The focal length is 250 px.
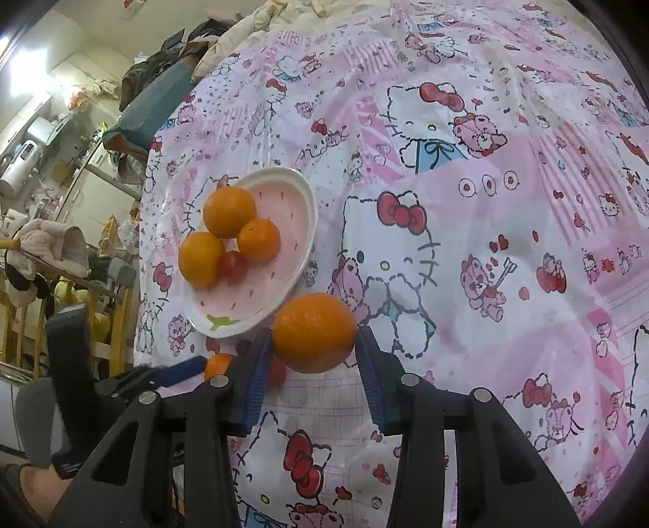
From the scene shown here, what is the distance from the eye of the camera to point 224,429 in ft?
0.204

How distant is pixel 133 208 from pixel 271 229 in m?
2.679

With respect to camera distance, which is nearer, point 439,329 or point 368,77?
point 439,329

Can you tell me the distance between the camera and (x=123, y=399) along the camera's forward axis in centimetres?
13.8

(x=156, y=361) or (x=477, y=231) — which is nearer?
(x=477, y=231)

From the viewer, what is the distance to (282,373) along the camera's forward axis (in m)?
0.192

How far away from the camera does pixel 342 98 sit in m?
0.273

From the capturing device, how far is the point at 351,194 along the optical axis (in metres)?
0.210

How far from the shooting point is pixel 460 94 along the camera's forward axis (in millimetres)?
186

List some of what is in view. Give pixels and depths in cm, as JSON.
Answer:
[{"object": "plate", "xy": [300, 260], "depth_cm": 20.4}, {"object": "patterned pink cloth", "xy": [487, 244], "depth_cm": 15.1}]

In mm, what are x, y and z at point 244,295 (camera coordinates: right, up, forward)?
(-73, -25, 254)

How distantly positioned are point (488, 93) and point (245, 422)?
1.081ft

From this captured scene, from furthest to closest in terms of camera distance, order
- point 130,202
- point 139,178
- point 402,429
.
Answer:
point 130,202 > point 139,178 > point 402,429

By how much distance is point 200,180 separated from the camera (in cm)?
36.8

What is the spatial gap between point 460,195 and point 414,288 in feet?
0.277

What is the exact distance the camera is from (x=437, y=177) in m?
0.182

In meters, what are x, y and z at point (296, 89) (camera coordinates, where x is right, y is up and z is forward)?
(-0.031, 0.315, 0.351)

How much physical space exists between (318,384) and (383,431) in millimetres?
122
